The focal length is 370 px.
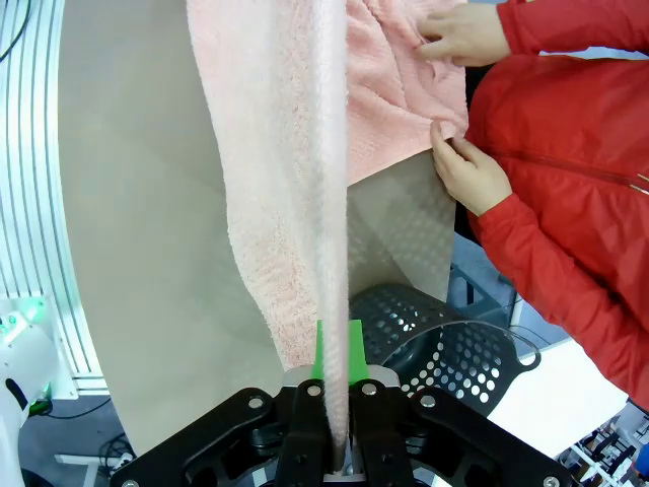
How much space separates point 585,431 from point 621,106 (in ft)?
4.734

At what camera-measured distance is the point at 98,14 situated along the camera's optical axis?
350 millimetres

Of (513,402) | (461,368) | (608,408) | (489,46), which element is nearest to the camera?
(489,46)

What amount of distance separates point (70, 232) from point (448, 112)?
0.594 meters

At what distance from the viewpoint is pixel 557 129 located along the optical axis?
380 mm

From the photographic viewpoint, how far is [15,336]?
493 millimetres

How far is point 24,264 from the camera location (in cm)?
52.9

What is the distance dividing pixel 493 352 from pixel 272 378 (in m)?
0.353

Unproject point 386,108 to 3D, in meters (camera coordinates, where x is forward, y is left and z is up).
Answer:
(0.487, -0.086, 0.200)

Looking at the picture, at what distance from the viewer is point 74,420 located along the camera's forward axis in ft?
4.733

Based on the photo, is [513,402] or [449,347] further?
[513,402]

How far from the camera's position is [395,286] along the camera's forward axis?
1.860 feet

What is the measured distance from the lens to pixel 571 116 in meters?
0.357

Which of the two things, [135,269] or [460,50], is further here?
[135,269]

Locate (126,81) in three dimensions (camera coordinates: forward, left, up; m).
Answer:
(0.394, 0.261, 0.220)

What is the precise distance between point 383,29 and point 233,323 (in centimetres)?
48.7

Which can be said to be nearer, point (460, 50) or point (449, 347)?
point (460, 50)

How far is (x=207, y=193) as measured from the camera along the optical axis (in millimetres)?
470

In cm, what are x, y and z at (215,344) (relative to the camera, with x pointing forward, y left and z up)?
(53.5, 17.0, -14.6)

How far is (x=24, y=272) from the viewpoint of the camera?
533mm

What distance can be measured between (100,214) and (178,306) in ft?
0.572

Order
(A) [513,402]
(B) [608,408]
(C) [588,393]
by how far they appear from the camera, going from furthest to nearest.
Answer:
(B) [608,408], (C) [588,393], (A) [513,402]

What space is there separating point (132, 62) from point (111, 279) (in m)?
0.301
